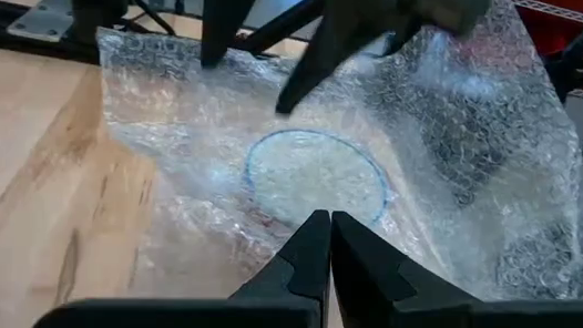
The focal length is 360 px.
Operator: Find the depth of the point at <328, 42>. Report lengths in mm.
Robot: 178 mm
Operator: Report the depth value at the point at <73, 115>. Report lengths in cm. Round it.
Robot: 35 cm
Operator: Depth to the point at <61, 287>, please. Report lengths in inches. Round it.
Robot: 9 in
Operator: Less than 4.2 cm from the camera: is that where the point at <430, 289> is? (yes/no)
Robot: no
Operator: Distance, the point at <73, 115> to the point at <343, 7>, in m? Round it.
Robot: 0.30 m
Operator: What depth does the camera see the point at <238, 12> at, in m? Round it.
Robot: 0.21 m
